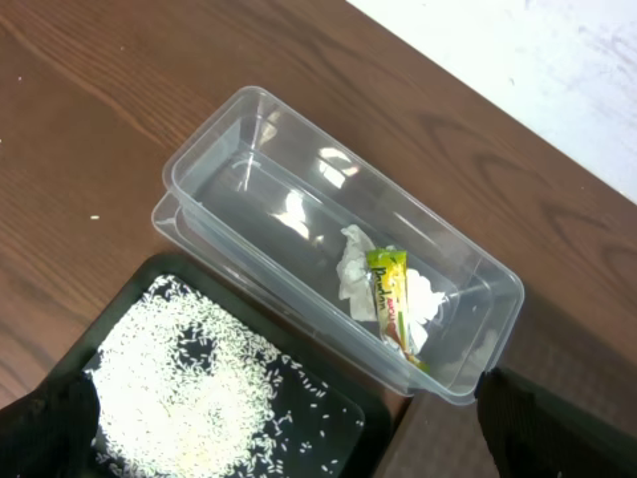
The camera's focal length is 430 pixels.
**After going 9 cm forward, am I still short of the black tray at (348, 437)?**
yes

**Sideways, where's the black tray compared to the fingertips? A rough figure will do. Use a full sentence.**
I need to move sideways to line up with the black tray, and the move is 6 cm to the right.

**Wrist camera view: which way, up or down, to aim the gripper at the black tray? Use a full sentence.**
To line up on the black tray, the camera view shows the gripper should go down.

